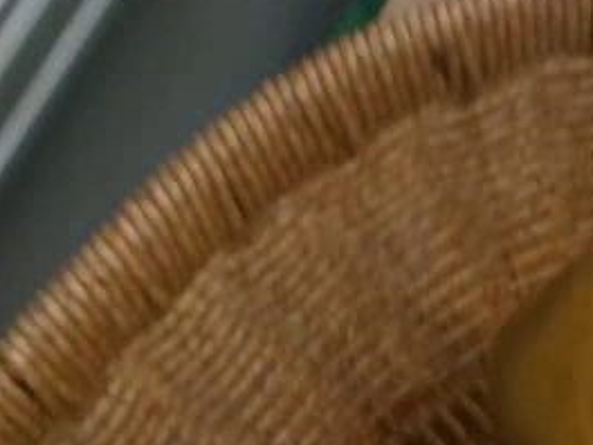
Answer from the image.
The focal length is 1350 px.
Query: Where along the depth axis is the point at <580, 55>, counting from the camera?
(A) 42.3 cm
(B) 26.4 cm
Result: (B) 26.4 cm
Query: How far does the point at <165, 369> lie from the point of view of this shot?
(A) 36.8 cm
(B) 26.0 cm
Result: (B) 26.0 cm
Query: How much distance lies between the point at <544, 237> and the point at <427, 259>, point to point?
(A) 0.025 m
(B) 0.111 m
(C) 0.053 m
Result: (A) 0.025 m
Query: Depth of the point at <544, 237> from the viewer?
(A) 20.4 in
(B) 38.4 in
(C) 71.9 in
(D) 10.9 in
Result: (D) 10.9 in
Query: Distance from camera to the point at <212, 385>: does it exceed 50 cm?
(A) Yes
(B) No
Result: (B) No
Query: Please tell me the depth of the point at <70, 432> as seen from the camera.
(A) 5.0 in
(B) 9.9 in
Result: (B) 9.9 in
